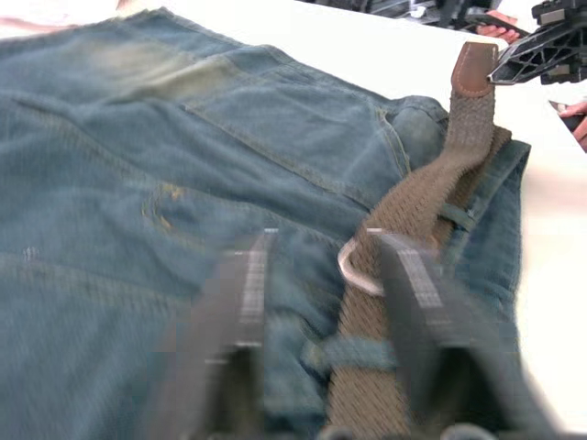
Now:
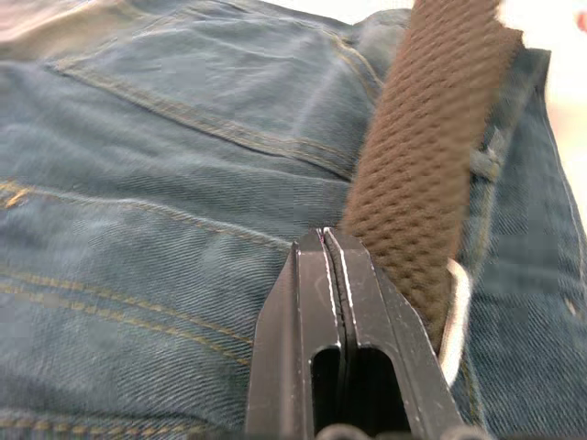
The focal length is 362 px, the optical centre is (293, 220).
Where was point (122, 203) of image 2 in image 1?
[242, 204]
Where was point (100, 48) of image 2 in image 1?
[212, 96]
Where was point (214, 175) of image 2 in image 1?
[294, 197]
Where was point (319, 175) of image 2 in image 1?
[357, 207]
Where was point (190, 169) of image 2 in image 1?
[279, 191]
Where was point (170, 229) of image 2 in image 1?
[270, 224]
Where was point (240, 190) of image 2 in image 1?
[310, 208]
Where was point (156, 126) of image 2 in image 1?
[255, 159]
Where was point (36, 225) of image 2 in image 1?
[193, 210]
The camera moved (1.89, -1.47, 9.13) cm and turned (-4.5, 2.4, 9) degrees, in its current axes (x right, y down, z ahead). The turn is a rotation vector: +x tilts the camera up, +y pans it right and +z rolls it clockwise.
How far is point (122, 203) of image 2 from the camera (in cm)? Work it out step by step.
Same point in image 1: (242, 204)
Lens distortion: small
Corrected for the turn = (242, 204) rotated by (4.5, -2.4, -9) degrees = (222, 185)
Shift in x = 222 - 122 = 100 px
Pixels from centre = 222 - 293 = -71 px
Depth = (focal length * move right - pixels from centre * move ahead) / shift = (362 * 1.89 - (-71) * 9.13) / 100 = (684.18 - (-648.23)) / 100 = 1332.41 / 100 = 13.3 cm
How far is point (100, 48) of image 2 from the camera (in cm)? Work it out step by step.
Same point in image 1: (212, 96)
Lens distortion: small
Corrected for the turn = (212, 96) rotated by (4.5, -2.4, -9) degrees = (172, 78)
Shift in x = 172 - 100 = 72 px
Pixels from centre = 172 - 293 = -121 px
Depth = (focal length * move right - pixels from centre * move ahead) / shift = (362 * 1.89 - (-121) * 9.13) / 72 = (684.18 - (-1104.73)) / 72 = 1788.91 / 72 = 24.8 cm
